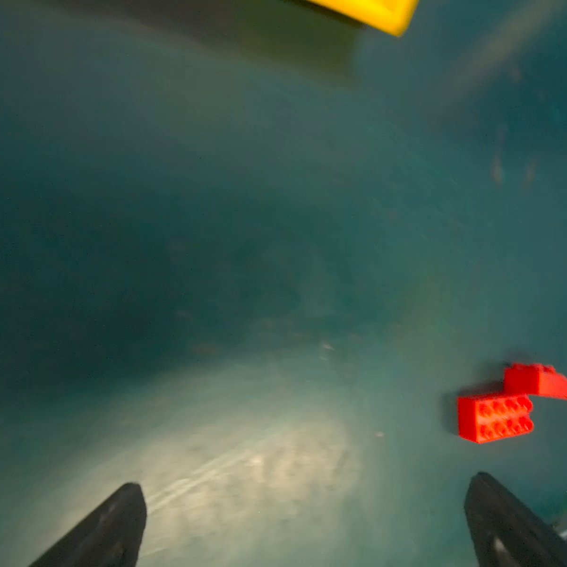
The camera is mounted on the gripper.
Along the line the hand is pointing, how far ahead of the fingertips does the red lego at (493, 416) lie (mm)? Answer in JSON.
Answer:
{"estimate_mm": 133}
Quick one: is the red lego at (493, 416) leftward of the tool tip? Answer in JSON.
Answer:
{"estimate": false}
